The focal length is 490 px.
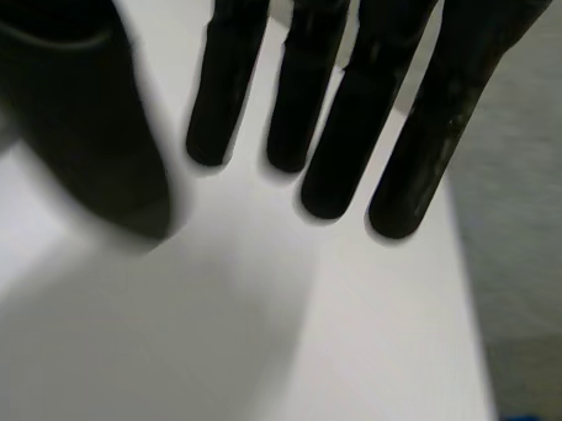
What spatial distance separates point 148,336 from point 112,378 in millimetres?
23

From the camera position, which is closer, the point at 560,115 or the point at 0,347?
the point at 0,347

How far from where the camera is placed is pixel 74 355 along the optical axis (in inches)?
6.44

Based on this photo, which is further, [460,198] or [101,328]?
[460,198]

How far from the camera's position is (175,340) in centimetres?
19.3

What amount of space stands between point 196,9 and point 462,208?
45.6 cm

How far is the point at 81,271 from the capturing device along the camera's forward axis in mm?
185

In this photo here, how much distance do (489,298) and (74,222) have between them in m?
0.728

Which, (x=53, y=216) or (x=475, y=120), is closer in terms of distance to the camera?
(x=53, y=216)

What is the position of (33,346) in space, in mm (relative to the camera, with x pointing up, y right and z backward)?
(-46, -84, -157)

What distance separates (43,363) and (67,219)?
6.4cm

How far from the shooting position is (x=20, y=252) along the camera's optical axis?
6.87 inches

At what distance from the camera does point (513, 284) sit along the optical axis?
75.6 cm

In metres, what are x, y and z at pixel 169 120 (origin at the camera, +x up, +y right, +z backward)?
(0.060, -0.075, -0.323)

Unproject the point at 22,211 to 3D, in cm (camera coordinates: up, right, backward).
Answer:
(0.0, -10.3, -18.6)

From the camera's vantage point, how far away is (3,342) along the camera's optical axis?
0.151 m

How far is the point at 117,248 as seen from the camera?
0.204m

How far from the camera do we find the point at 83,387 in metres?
0.159

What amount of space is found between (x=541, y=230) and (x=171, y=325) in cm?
65.1

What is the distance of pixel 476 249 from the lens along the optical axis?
74.1 cm
